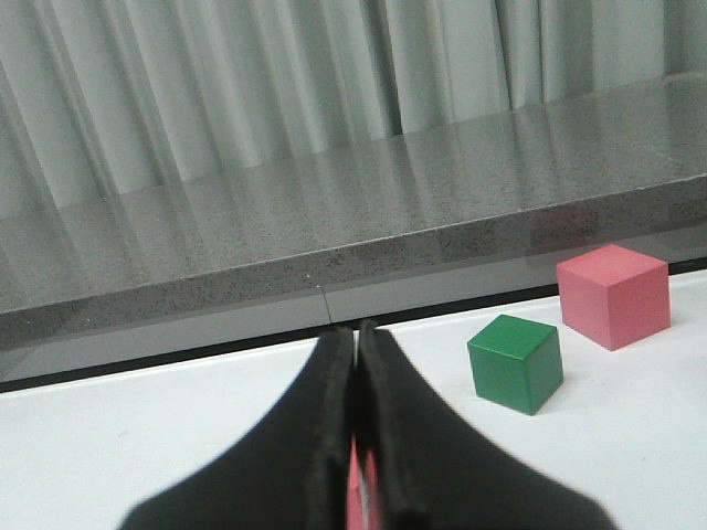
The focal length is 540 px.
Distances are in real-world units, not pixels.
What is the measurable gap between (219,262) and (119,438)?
192 mm

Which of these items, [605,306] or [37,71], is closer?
[605,306]

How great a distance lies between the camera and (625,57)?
1083mm

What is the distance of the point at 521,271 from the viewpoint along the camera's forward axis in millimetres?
551

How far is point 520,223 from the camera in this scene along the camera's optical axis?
0.52 m

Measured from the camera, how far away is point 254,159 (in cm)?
118.1

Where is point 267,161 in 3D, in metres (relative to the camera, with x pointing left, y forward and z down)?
(0.190, 1.188, -0.173)

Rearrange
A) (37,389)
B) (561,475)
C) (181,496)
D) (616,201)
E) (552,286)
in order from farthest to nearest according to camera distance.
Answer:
(37,389)
(552,286)
(616,201)
(561,475)
(181,496)

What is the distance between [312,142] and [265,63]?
188 mm

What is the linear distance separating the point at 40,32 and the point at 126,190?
13.90 inches

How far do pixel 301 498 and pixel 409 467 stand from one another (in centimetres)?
1.4

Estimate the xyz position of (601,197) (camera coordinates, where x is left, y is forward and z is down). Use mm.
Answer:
(-230, 508, -41)

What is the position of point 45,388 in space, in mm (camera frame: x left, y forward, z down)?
(348, 616, 166)

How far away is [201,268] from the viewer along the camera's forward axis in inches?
22.66

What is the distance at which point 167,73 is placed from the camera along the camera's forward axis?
1.10 meters

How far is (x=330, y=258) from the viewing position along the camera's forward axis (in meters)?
0.55

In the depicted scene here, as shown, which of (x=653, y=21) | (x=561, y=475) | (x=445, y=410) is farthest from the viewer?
(x=653, y=21)

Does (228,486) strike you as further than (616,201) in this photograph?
No

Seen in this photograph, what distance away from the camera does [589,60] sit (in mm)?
1113

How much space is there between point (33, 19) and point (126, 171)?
344mm

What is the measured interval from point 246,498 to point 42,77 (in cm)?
127.7

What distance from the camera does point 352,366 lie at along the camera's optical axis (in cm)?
10.8

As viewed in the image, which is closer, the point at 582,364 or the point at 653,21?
the point at 582,364
